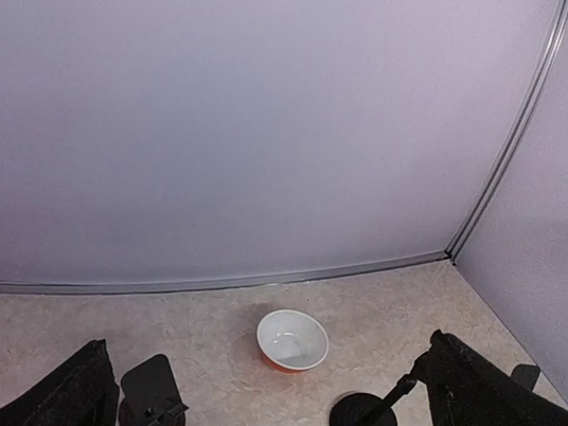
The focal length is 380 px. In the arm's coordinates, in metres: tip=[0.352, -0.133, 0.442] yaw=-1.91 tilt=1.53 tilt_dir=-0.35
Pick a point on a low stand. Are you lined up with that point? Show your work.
Low stand: at (151, 393)
Where the gripper would land if lowered vertically: below the picture
Error right in the picture: about -0.053 m
Error up in the picture: about 0.150 m
Picture right, in the arm's axes = (cos(yaw), sin(yaw)) = (cos(-1.91), sin(-1.91)) = (-0.333, -0.943)
Picture up, in the arm's axes = (-sin(yaw), cos(yaw)) = (0.943, -0.333)
Move = error right * picture right + error up * picture up = -0.053 * (-0.333, -0.943) + 0.150 * (0.943, -0.333) = (0.159, 0.000) m
Target = tip + move = (0.352, -0.133) + (0.159, 0.000) = (0.511, -0.133) m
Length of the move = sqrt(0.159^2 + 0.000^2) = 0.159 m
Lined up (within 0.02 m)? 0.159 >= 0.02, so no
